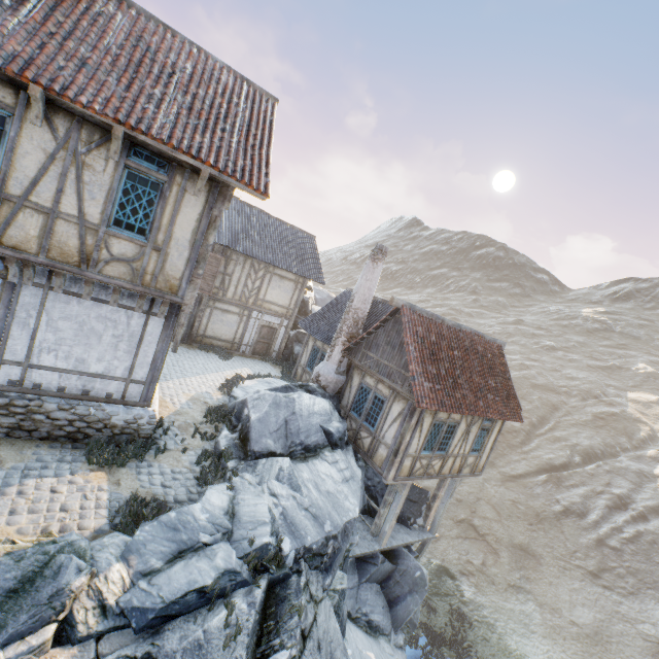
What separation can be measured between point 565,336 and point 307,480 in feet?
248

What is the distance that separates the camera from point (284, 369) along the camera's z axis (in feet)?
67.9

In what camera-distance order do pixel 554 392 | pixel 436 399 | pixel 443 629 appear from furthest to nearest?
pixel 554 392, pixel 443 629, pixel 436 399

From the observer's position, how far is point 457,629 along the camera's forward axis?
1831cm

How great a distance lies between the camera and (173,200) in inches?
282

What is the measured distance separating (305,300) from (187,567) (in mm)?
21274

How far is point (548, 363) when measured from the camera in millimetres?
53938

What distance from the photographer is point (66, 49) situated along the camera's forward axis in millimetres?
6090

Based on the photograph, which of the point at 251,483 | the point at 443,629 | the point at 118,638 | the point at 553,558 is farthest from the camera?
the point at 553,558

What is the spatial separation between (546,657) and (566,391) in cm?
3559

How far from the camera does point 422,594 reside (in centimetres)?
1328

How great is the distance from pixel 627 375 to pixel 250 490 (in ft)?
219

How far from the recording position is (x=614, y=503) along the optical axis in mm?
27828

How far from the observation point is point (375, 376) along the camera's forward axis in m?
13.0

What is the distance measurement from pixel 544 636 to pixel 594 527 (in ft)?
37.2

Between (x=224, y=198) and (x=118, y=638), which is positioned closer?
(x=118, y=638)

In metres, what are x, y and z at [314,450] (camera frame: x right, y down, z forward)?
(-0.51, 4.10, 11.16)

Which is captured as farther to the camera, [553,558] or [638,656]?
[553,558]

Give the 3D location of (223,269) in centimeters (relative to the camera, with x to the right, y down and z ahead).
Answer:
(-587, -335, 1833)

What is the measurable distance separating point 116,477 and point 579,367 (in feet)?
215

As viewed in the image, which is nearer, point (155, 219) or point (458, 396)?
point (155, 219)

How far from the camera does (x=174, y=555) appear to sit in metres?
5.75

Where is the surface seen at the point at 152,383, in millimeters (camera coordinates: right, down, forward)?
(-4568, 1398, 8523)
